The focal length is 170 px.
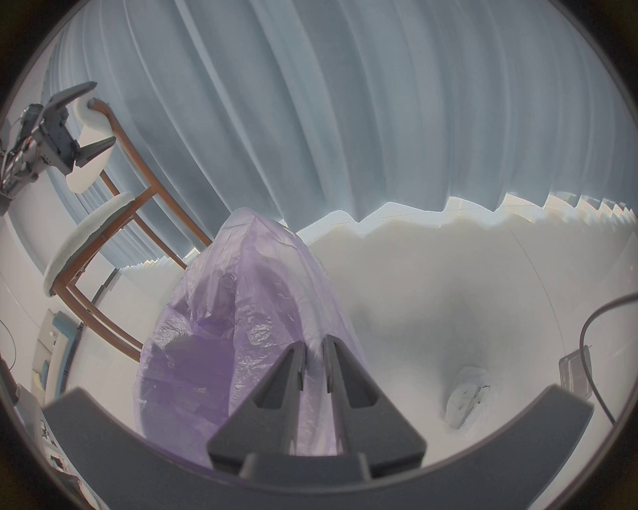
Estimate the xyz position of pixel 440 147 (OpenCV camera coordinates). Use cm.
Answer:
(26.8, -23.7, 28.7)

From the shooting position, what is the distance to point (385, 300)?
331 millimetres

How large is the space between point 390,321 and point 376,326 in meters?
0.027

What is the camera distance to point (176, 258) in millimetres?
679

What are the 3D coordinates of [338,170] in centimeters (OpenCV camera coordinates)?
(5.0, -22.0, 41.5)

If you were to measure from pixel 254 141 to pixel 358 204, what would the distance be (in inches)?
12.73

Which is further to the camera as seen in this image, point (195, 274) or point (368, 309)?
point (368, 309)

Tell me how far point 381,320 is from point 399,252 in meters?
0.180

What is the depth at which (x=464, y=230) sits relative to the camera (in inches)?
13.97

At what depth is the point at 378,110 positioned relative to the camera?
31.8cm

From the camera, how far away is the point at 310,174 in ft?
1.561

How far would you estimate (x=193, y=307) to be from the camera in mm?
171

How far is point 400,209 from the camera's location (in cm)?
49.8

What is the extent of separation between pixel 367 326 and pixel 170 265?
1210 millimetres

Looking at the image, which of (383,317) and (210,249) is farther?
(383,317)

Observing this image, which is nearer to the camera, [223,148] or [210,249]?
[210,249]

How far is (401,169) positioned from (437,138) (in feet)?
0.421

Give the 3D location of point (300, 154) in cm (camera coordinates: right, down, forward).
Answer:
(-5.2, -27.9, 43.1)

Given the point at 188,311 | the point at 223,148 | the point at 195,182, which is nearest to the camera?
the point at 188,311

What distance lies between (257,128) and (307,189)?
0.222 m

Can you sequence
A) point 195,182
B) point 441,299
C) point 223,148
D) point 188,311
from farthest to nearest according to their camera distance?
1. point 195,182
2. point 223,148
3. point 441,299
4. point 188,311

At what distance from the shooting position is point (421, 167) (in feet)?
1.161

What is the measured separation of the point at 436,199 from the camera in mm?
385
